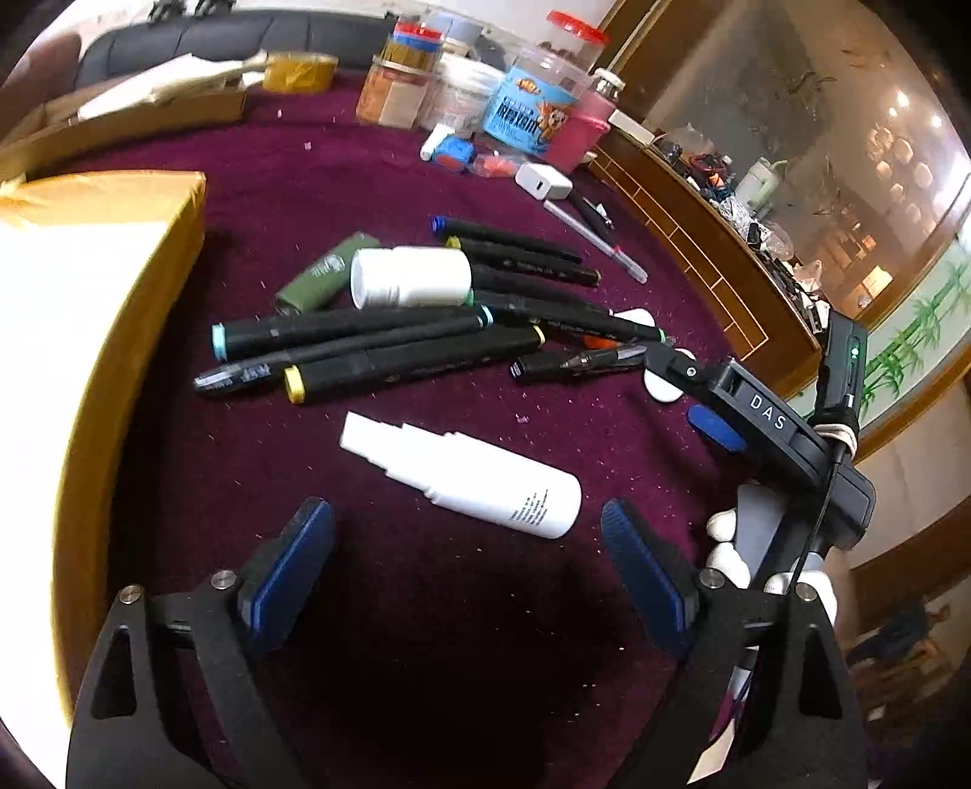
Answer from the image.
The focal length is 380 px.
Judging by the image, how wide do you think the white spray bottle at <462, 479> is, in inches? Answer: 1.2
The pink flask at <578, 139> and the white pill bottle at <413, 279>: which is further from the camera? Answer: pink flask
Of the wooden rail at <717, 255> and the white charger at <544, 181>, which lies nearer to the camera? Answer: white charger
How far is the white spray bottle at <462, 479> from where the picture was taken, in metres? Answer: 0.146
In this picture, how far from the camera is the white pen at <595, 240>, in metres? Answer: 0.375
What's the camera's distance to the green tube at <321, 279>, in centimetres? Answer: 17.3
